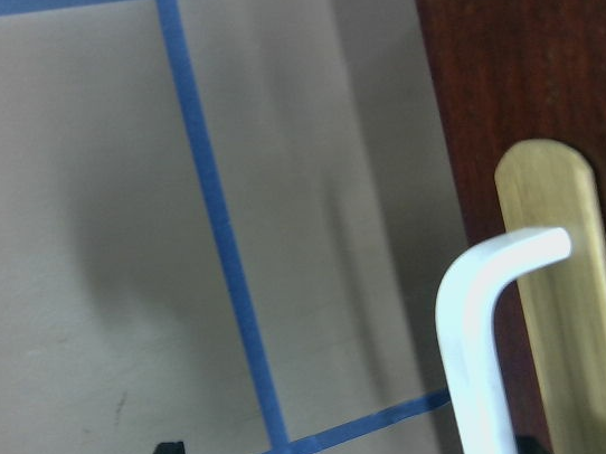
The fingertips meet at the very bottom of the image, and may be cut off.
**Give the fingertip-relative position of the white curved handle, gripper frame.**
3.2cm right, 5.5cm up and 2.2cm back

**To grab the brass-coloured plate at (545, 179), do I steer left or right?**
right

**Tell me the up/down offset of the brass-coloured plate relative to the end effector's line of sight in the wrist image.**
8.2cm up

